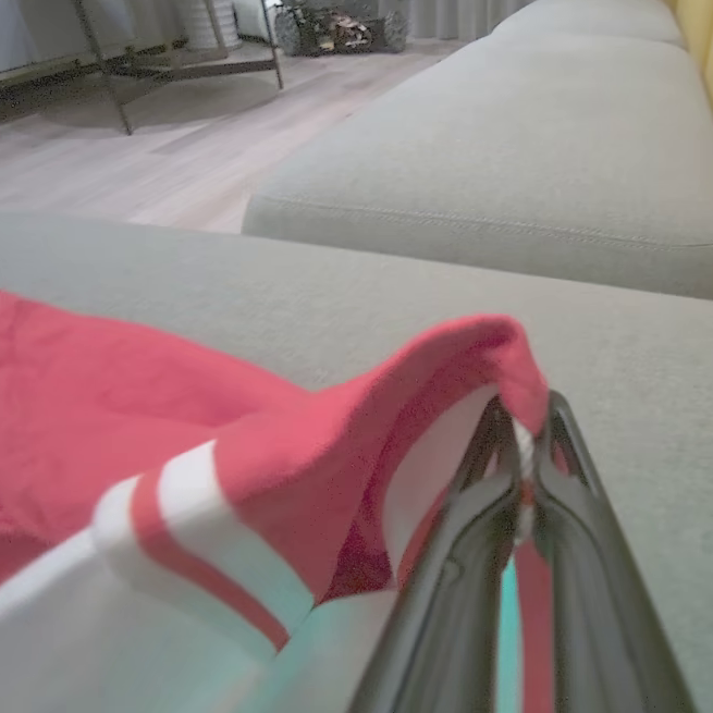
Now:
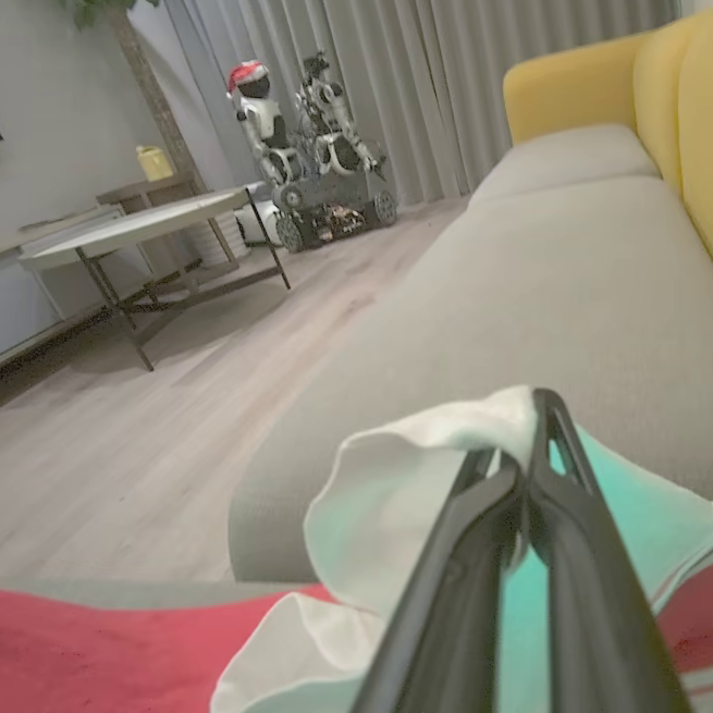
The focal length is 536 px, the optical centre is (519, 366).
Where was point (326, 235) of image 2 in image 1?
[326, 45]
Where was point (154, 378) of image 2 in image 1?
[131, 142]
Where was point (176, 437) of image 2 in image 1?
[155, 196]
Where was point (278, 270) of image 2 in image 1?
[273, 64]
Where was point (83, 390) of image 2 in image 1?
[54, 138]
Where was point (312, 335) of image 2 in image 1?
[303, 136]
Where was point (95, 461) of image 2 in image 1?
[68, 201]
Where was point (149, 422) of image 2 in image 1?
[126, 179]
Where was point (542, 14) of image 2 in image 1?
out of view
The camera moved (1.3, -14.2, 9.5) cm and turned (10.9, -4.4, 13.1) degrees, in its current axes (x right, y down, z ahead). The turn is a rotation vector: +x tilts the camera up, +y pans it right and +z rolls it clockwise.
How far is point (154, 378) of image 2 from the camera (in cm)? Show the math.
Same point in image 1: (131, 142)
Lens distortion: too large to triangulate
Estimated depth ~ 179.4 cm
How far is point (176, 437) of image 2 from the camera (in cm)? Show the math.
Same point in image 1: (155, 196)
Lens distortion: small
Without the rotation = (155, 196) rotated by (-10.9, 4.4, -13.1) degrees = (205, 382)
Shift in y = 382 - 437 = -55 px
Pixels from centre = 382 - 366 = 16 px
Depth = (focal length * move down - pixels from centre * move ahead) / shift = (536 * (-14.2) - 16 * 9.5) / (-55) = (-7611.2 - 152) / (-55) = -7763.2 / (-55) = 141.1 cm
